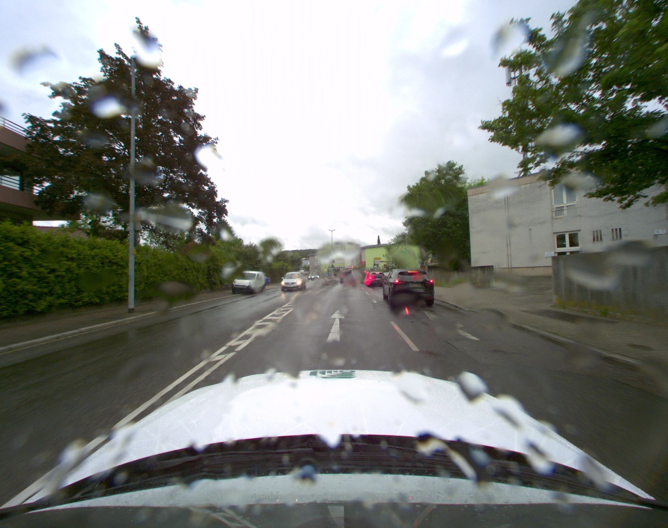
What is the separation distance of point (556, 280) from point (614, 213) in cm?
1786

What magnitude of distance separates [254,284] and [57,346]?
14.9 m

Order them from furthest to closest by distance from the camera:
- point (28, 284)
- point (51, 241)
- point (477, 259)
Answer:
1. point (477, 259)
2. point (51, 241)
3. point (28, 284)

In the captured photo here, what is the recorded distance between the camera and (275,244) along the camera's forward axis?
7532 centimetres

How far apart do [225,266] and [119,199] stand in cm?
1036

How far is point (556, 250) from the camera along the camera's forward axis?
23.5 meters

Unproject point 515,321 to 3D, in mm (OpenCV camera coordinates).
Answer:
(4952, 1558, 7752)

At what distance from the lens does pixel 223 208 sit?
18.9 m

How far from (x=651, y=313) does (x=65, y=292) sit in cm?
1730

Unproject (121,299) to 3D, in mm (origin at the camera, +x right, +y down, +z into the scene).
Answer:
(-9668, 1605, 12498)

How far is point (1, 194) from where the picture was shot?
1299 centimetres

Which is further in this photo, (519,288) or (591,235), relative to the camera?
(591,235)

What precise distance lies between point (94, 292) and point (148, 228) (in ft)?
16.0

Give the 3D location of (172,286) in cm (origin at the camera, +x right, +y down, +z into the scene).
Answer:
(-948, 128, 1618)

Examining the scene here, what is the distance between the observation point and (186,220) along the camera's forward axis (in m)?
22.0

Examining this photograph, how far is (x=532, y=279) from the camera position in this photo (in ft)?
66.9

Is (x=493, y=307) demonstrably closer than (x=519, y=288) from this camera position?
Yes

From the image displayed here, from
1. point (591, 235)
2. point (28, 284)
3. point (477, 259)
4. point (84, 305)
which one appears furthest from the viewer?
point (477, 259)

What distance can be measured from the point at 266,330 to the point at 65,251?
8.68 metres

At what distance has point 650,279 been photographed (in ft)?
22.2

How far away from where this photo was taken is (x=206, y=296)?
701 inches

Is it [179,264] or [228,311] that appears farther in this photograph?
[179,264]

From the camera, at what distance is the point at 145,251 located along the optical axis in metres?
14.0
